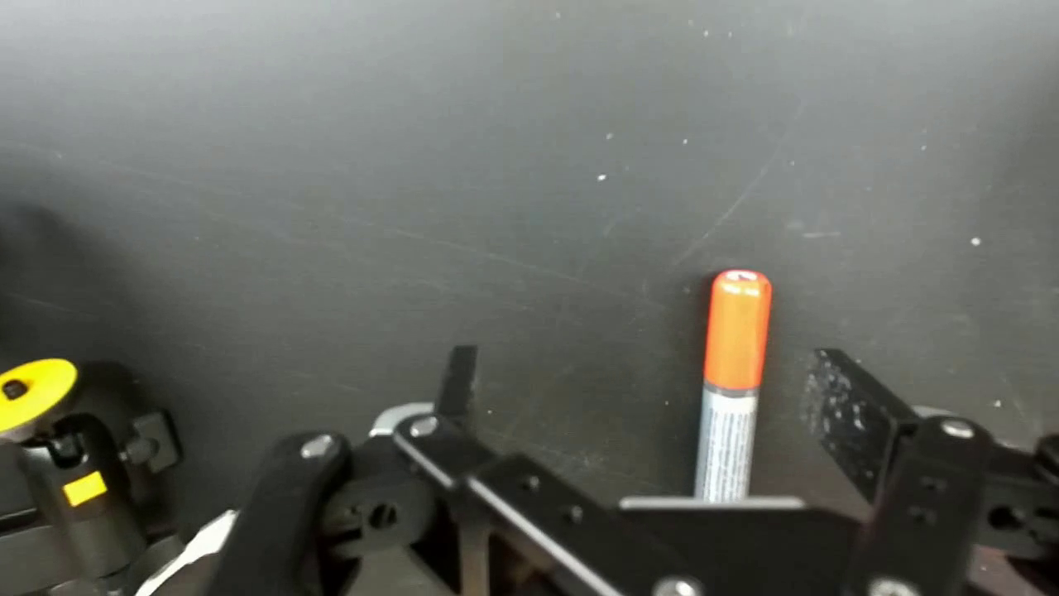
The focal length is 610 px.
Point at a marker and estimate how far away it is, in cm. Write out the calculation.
Position in the image: (732, 393)
Endpoints: (703, 383), (759, 389)
Size in the image = √((759 − 703)² + (389 − 383)²) = 56 px
Physical size ≈ 1.7 cm
Distance = focal length × physical size / size in the image = 610 × 1.7 / 56 = 18.5 cm
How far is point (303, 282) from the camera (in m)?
0.219
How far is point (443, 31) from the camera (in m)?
0.190
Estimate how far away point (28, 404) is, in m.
0.197
